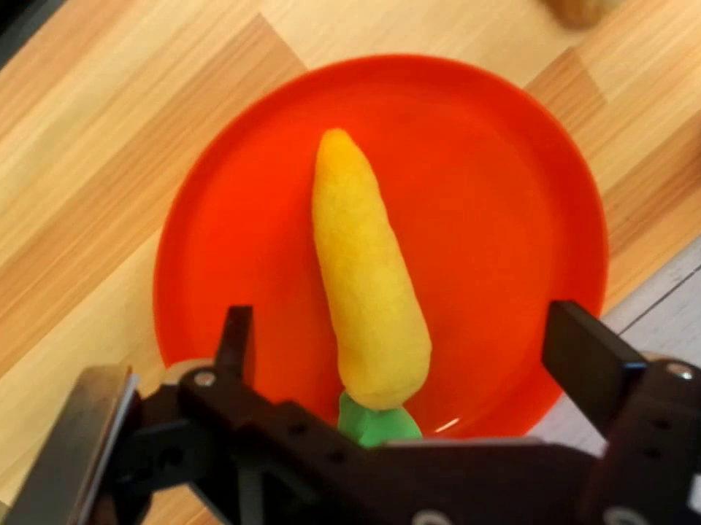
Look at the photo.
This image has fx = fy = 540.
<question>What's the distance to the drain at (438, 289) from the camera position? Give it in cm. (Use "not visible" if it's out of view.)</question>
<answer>not visible</answer>
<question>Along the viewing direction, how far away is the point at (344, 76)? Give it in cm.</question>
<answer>roughly 19.8 cm</answer>
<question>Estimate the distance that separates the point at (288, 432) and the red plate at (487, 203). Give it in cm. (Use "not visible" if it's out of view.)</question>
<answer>roughly 16.8 cm</answer>
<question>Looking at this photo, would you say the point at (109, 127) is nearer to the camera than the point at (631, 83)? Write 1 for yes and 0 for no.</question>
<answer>1</answer>
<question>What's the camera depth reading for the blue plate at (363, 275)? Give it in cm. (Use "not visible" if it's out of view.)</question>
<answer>not visible</answer>
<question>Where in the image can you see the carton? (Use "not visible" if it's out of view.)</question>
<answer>not visible</answer>
